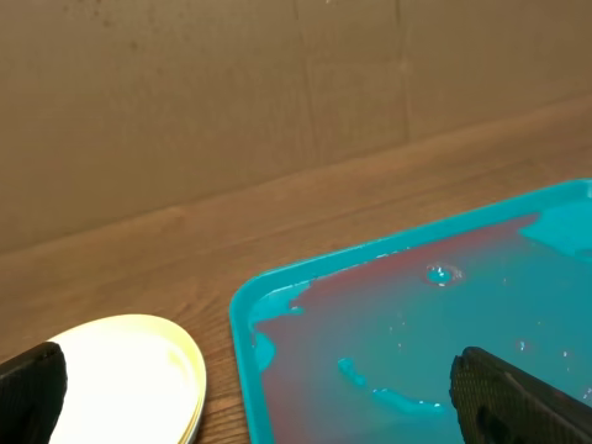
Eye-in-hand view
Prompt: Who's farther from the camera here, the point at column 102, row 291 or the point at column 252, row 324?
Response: point at column 102, row 291

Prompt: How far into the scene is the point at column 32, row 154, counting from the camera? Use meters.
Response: 0.529

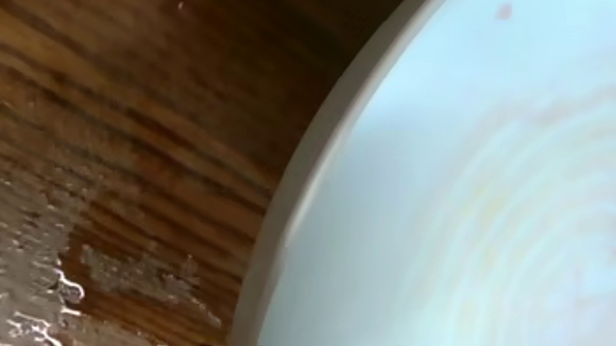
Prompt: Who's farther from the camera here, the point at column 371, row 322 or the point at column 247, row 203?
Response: point at column 247, row 203

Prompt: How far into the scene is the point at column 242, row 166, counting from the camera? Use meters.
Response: 0.159

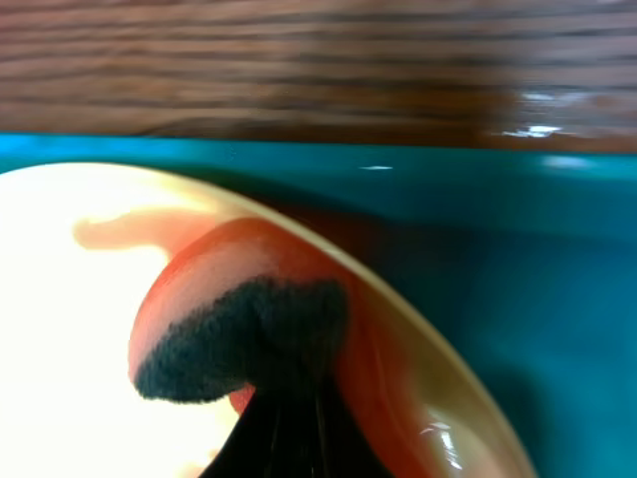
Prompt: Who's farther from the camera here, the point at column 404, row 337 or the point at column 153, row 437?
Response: point at column 153, row 437

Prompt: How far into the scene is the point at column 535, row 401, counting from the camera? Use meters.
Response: 0.093

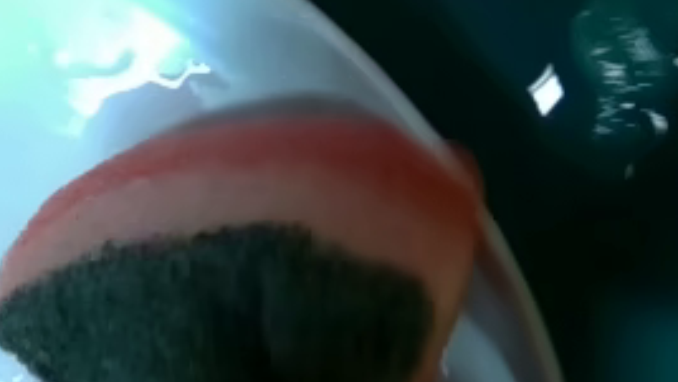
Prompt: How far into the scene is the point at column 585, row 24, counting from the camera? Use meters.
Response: 0.107

